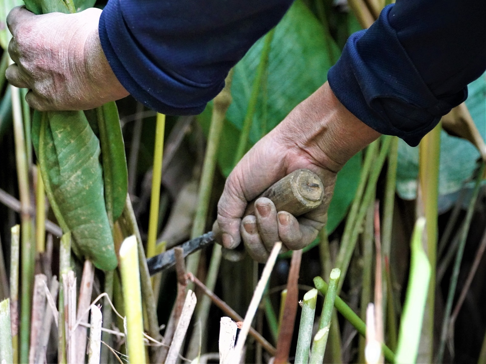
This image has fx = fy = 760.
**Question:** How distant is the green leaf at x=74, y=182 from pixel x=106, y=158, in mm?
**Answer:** around 50 mm

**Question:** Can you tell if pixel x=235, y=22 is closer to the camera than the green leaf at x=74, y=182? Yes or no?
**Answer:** yes

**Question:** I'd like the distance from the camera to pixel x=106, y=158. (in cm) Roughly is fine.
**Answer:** around 88 cm

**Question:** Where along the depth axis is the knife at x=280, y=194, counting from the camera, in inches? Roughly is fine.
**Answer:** around 33 in

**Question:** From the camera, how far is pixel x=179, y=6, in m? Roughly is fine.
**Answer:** around 0.68 m

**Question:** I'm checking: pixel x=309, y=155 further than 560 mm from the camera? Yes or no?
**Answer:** yes

